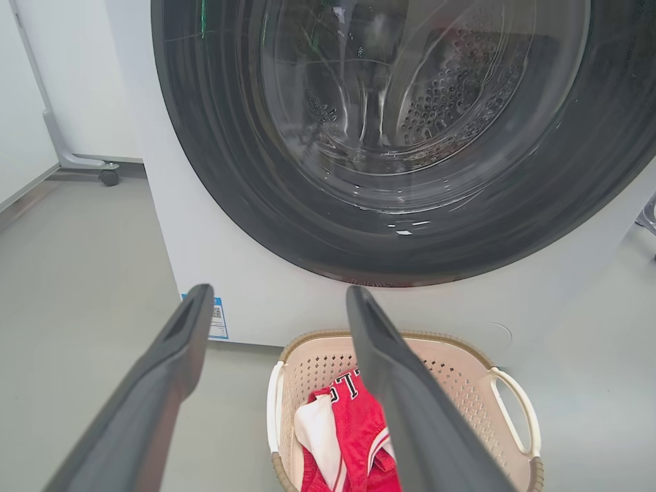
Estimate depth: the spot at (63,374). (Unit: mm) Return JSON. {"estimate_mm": 511}
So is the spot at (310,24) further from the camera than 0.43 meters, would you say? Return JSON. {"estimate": false}
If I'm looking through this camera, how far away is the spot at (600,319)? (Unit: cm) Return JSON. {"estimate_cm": 75.6}
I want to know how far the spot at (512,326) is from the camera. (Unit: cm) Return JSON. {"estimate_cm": 52.2}
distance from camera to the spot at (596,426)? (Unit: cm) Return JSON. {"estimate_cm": 55.6}
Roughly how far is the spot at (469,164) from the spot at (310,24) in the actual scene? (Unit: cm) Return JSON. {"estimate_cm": 23.0}
